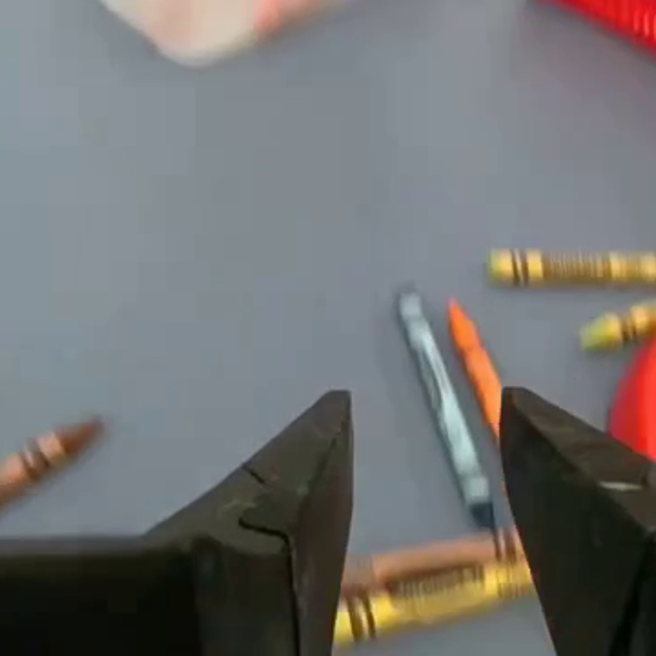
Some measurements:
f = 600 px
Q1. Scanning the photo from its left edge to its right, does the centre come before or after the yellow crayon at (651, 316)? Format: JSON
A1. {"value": "before"}

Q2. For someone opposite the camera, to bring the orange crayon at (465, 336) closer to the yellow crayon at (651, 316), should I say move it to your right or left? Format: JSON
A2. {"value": "left"}

